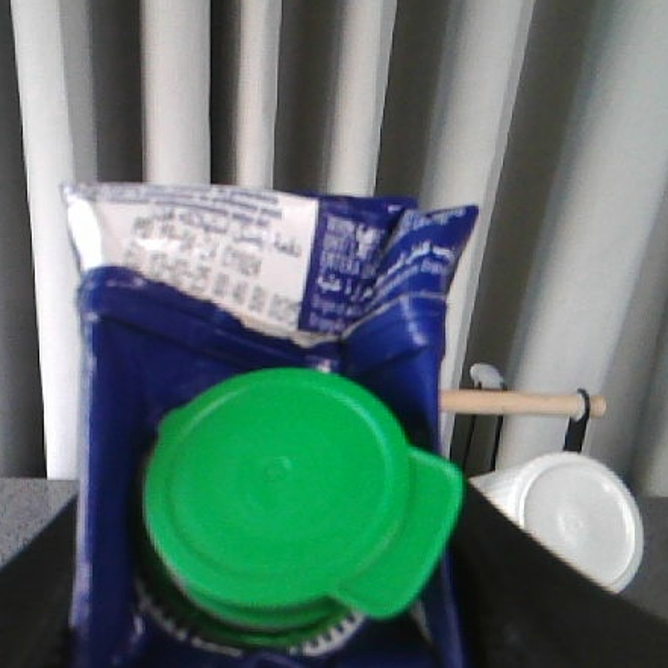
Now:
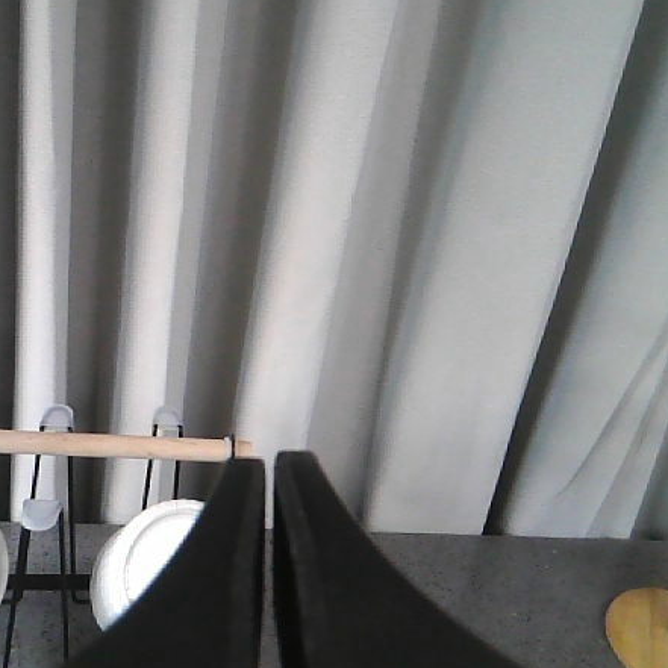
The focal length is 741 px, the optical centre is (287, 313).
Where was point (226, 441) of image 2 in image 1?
[579, 397]
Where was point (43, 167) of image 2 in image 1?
[364, 131]
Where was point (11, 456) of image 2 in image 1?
hidden
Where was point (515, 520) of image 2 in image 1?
out of view
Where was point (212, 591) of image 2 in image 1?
on the gripper
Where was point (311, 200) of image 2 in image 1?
[630, 147]
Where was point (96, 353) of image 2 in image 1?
hidden
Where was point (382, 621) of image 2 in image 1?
on the gripper
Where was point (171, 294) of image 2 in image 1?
[477, 252]
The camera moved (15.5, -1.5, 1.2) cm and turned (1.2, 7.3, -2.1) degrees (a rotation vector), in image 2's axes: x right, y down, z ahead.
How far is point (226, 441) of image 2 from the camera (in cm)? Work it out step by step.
In image 1: (579, 397)
Lens distortion: small
Without the rotation = (579, 397) rotated by (-1.2, -7.3, 2.1) degrees = (472, 418)
Disparity in x = 472 - 226 = 246 px
Pixels from centre = 472 - 287 = 185 px
Depth = (focal length · move right - pixels from centre · move ahead) / disparity = (741 · 15.5 - 185 · 1.2) / 246 = (11485.5 - 222) / 246 = 11263.5 / 246 = 45.8 cm
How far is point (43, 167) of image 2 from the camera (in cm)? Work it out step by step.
In image 1: (364, 131)
Lens distortion: small
Without the rotation = (364, 131) rotated by (-1.2, -7.3, 2.1) degrees = (275, 150)
Disparity in x = 275 - 43 = 232 px
Pixels from centre = 275 - 287 = -12 px
Depth = (focal length · move right - pixels from centre · move ahead) / disparity = (741 · 15.5 - (-12) · 1.2) / 232 = (11485.5 - (-14.4)) / 232 = 11499.9 / 232 = 49.6 cm
